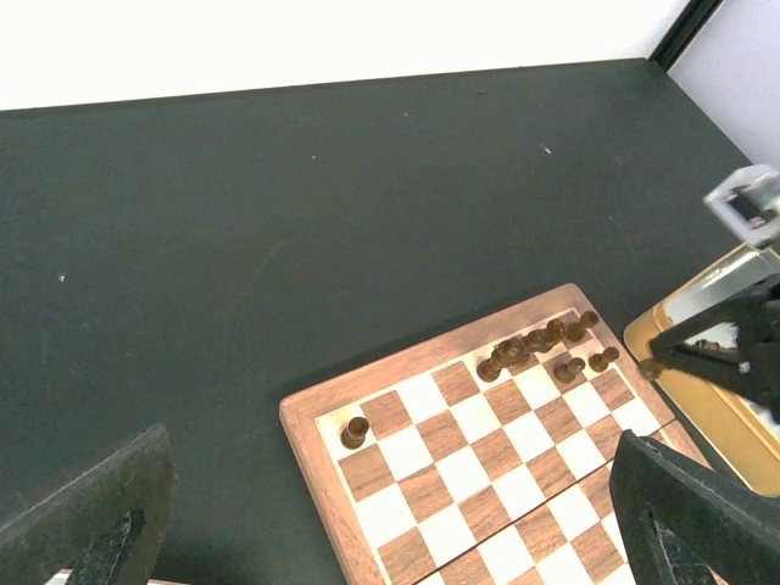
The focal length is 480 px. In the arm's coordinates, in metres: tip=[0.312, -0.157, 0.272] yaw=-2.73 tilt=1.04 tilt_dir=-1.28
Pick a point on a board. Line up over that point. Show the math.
Board: pixel (475, 484)
Going straight down, the gripper lands at: (313, 558)
Offset right in the image ~ 0.107 m
Offset up in the image ~ 0.047 m
Image right, in the arm's axes = (cos(yaw), sin(yaw)) = (cos(-2.73), sin(-2.73)) = (-0.916, -0.400)
Image up, in the arm's axes = (-sin(yaw), cos(yaw)) = (0.400, -0.916)
Move = offset right * image right + offset up * image up = 0.107 * (-0.916, -0.400) + 0.047 * (0.400, -0.916) = (-0.079, -0.086) m
New position = tip + move = (0.312, -0.157) + (-0.079, -0.086) = (0.233, -0.243) m
Distance to move = sqrt((-0.079)**2 + (-0.086)**2) = 0.117 m
Lined up before moving (within 0.02 m)? 0.117 >= 0.02, so no
